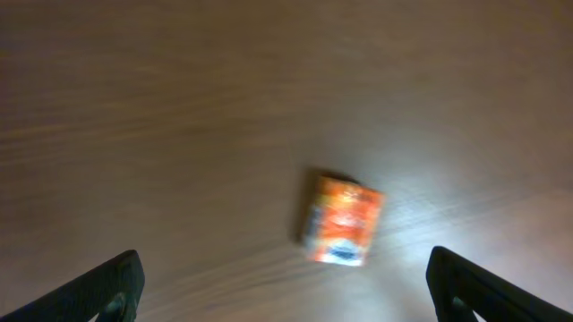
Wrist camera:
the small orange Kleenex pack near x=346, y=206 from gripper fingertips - 16.9 cm
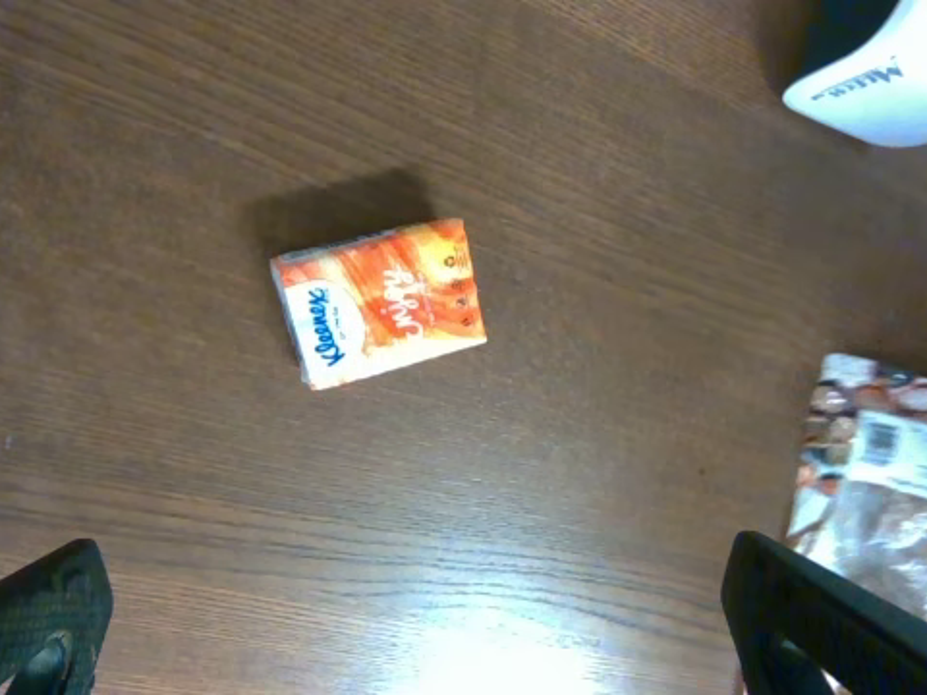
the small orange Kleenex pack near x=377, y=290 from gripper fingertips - 15.6 cm
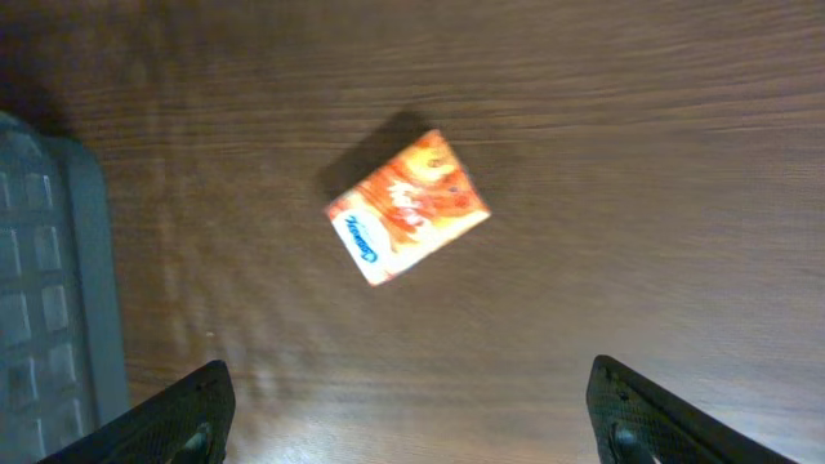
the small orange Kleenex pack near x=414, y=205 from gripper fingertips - 12.9 cm
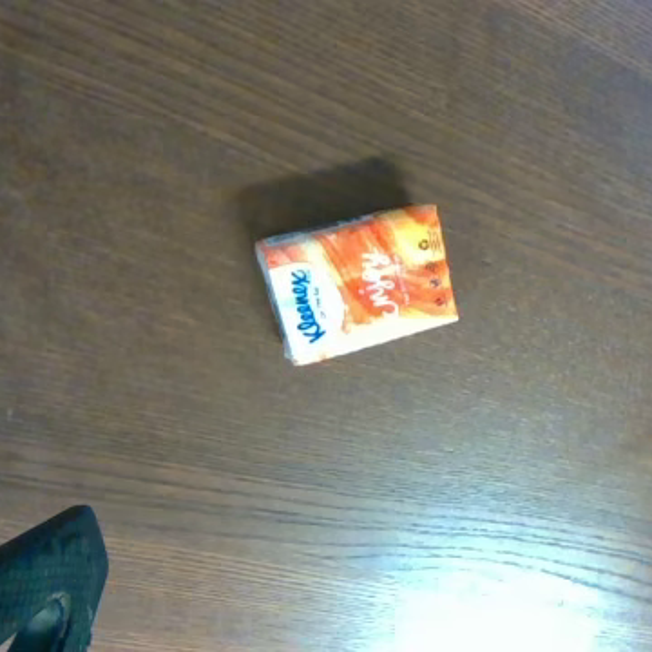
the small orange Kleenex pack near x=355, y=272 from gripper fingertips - 15.6 cm
